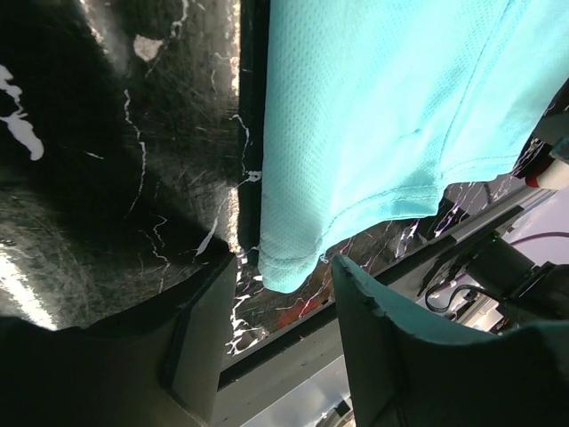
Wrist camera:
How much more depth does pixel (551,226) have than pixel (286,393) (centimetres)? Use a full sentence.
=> The difference in camera distance, pixel (551,226) minus pixel (286,393), is 28.1 centimetres.
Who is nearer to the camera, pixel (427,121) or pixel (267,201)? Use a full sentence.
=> In the depth comparison of pixel (427,121) and pixel (267,201), the closer one is pixel (267,201).
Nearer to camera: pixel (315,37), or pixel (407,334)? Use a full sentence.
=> Looking at pixel (315,37) and pixel (407,334), what sits nearer the lens is pixel (407,334).
